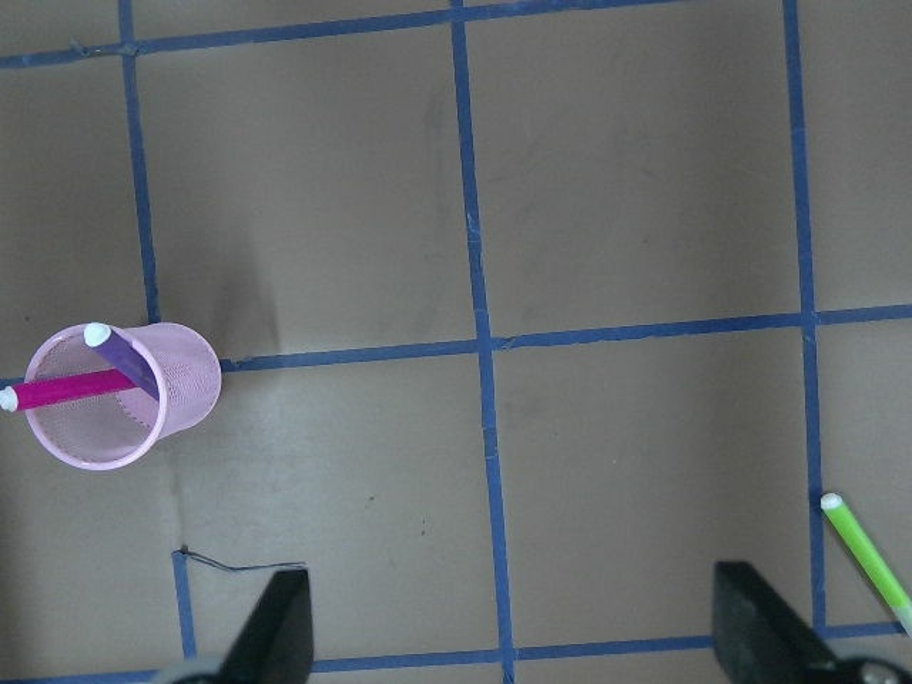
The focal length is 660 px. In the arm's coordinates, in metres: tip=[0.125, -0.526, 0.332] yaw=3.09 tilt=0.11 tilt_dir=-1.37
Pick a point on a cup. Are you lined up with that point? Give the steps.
Cup: pixel (120, 408)
Spot straight below the gripper: (490, 417)
Gap right in the image ≈ -0.277 m
Gap up in the image ≈ 0.014 m
Image right, in the arm's axes = (cos(yaw), sin(yaw)) = (cos(3.09), sin(3.09)) = (-0.999, 0.052)
Image up, in the arm's axes = (-sin(yaw), cos(yaw)) = (-0.052, -0.999)
Move = gap right × image right + gap up × image up = -0.277 × (-0.999, 0.052) + 0.014 × (-0.052, -0.999) = (0.276, -0.028) m
Goal = tip + move = (0.125, -0.526) + (0.276, -0.028) = (0.401, -0.554) m
Distance to move = √(0.276² + (-0.028)²) = 0.277 m
Lined up (within 0.02 m)? 0.277 ≥ 0.02, so no
